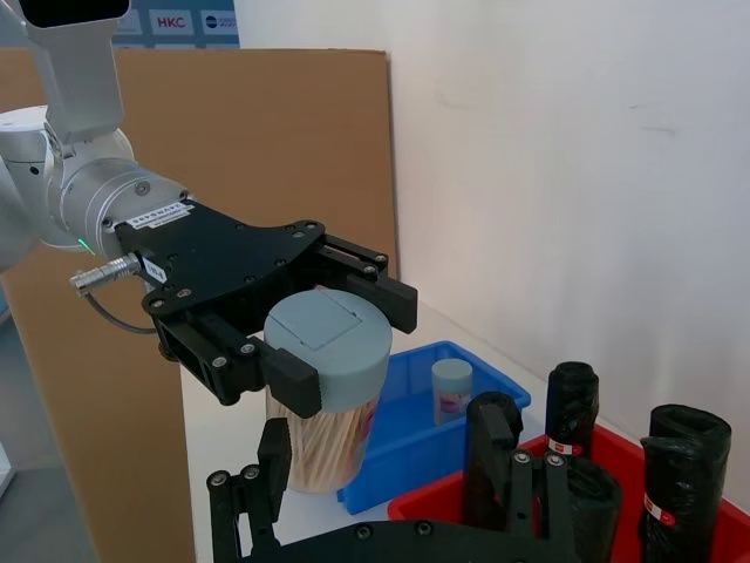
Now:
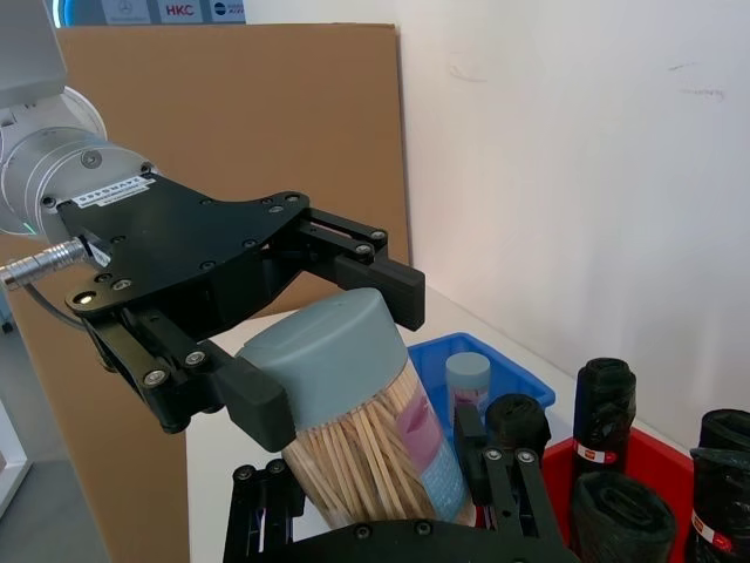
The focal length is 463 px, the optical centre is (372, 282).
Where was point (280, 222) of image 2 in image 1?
[303, 245]
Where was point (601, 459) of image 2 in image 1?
[569, 451]
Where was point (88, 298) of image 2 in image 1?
[159, 303]
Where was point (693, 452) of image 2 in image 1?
[643, 440]
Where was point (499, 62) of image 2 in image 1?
[482, 92]
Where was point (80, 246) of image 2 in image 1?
[135, 260]
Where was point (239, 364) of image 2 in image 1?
[281, 353]
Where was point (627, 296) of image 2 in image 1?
[596, 307]
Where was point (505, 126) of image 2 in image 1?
[487, 149]
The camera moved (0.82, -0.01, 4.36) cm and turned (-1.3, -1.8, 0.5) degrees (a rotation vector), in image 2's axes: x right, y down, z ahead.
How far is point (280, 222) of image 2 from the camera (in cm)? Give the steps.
In image 1: (303, 245)
Lens distortion: small
With the camera's turn undone = (303, 245) rotated by (1.3, 1.8, -0.5) degrees = (317, 235)
Disparity in x = 317 − 280 = 37 px
Pixels from centre = 317 − 372 = -55 px
Depth = (focal length × move right − pixels from centre × move ahead) / disparity = (463 × 0.82 − (-55) × 4.36) / 37 = (379.66 − (-239.8)) / 37 = 619.46 / 37 = 16.7 cm
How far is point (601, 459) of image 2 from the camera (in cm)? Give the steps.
In image 1: (569, 451)
Lens distortion: small
With the camera's turn undone = (569, 451) rotated by (1.3, 1.8, -0.5) degrees = (586, 440)
Disparity in y = 440 − 459 = -19 px
Pixels from centre = 440 − 282 = 158 px
Depth = (focal length × move down − pixels from centre × move ahead) / disparity = (463 × (-0.01) − 158 × 4.36) / (-19) = (-4.63 − 688.88) / (-19) = -693.51 / (-19) = 36.5 cm
